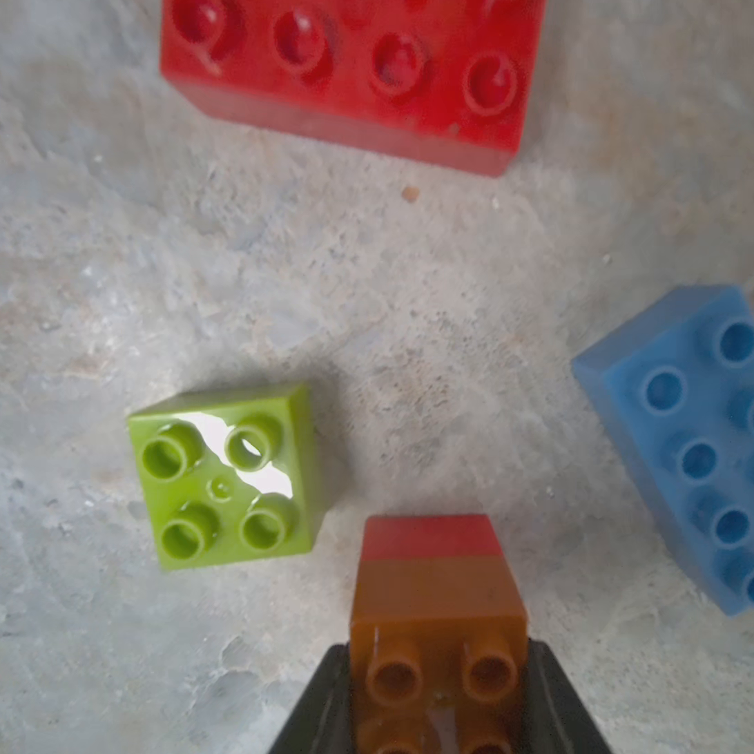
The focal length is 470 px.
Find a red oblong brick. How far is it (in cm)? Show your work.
Position in the image: (359, 52)
Endpoints: (160, 54), (534, 67)
Span in pixels = √((534 - 160)² + (67 - 54)²) = 374 px
Physical span ≈ 6.5 cm
Depth = focal length · physical span / span in pixels = 470 · 6.5 / 374 = 8.2 cm
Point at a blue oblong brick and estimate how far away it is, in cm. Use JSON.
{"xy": [718, 446], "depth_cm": 9.5}
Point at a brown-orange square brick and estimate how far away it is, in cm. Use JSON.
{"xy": [438, 675], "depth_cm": 8.2}
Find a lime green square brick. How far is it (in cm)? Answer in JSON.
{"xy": [226, 475], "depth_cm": 9.6}
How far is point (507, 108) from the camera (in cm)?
8.5
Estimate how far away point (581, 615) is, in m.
0.128
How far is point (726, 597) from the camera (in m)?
0.107
